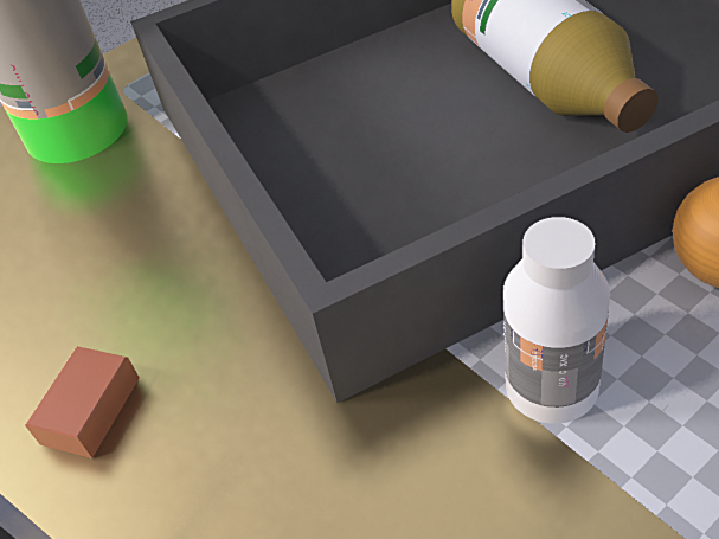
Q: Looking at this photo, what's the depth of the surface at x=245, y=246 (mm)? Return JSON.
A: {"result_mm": 543}
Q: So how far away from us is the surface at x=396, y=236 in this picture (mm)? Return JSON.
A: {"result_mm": 532}
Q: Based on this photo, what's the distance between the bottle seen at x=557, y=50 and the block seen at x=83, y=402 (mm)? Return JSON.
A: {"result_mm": 343}
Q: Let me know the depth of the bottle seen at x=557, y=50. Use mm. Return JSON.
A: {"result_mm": 539}
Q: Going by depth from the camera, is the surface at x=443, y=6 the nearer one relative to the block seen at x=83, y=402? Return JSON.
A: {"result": false}
